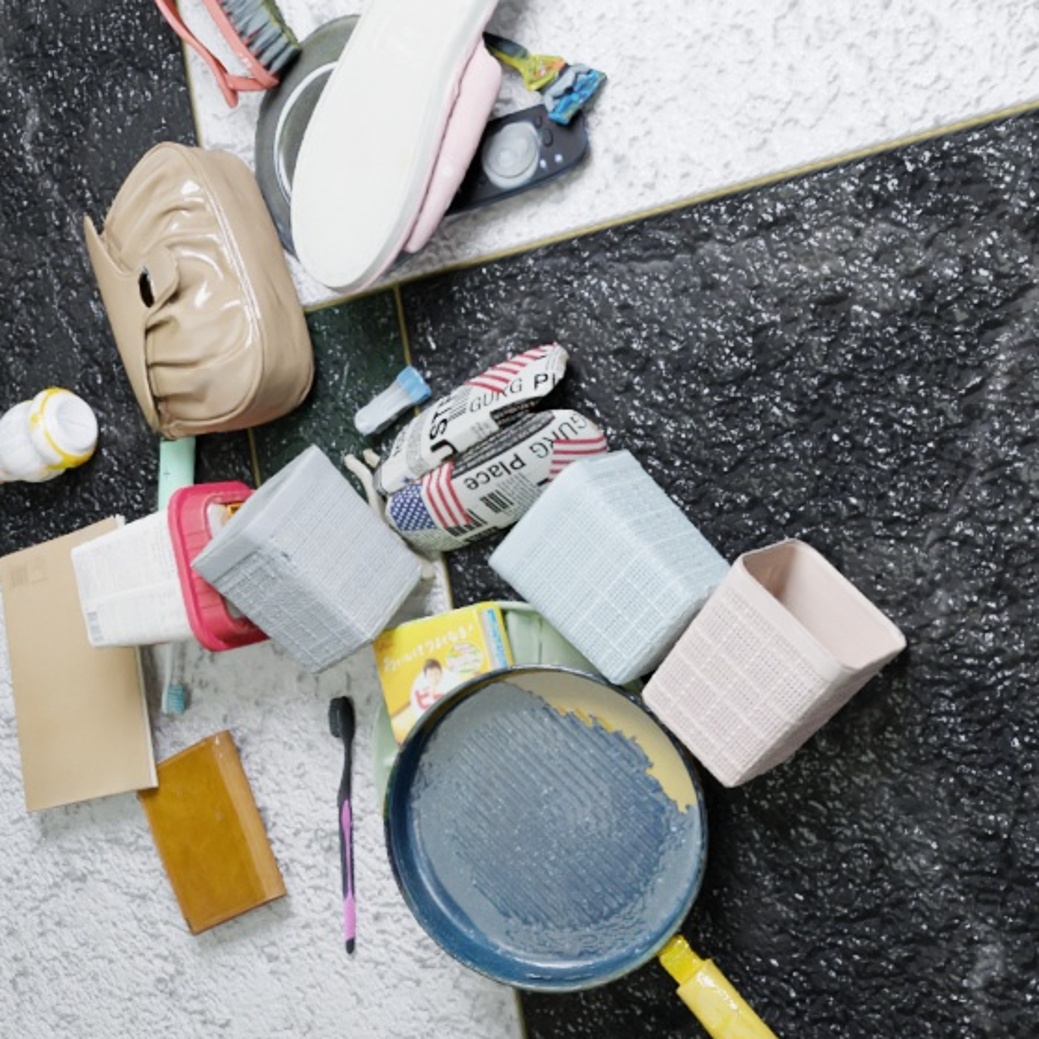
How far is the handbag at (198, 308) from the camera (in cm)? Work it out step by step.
Edges: (157, 144), (251, 427)
Real size ~ 21.0 cm
Size in the image = sqrt((251 - 157)**2 + (427 - 144)**2) = 298 px
Focal length ~ 1710 px
Distance from the camera = focal length * real size / size in the image = 1710 * 21.0 / 298 = 120.5 cm
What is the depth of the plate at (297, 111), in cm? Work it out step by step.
Edges: (351, 16), (287, 252)
Real size ~ 16.6 cm
Size in the image = sqrt((351 - 287)**2 + (252 - 16)**2) = 245 px
Distance from the camera = focal length * real size / size in the image = 1710 * 16.6 / 245 = 115.9 cm
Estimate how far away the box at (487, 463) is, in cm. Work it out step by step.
Edges: (370, 487), (568, 366)
Real size ~ 15.0 cm
Size in the image = sqrt((568 - 370)**2 + (487 - 366)**2) = 232 px
Distance from the camera = focal length * real size / size in the image = 1710 * 15.0 / 232 = 110.6 cm
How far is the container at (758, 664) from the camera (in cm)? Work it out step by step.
Edges: (681, 742), (846, 577)
Real size ~ 13.3 cm
Size in the image = sqrt((846 - 681)**2 + (742 - 577)**2) = 233 px
Distance from the camera = focal length * real size / size in the image = 1710 * 13.3 / 233 = 97.6 cm
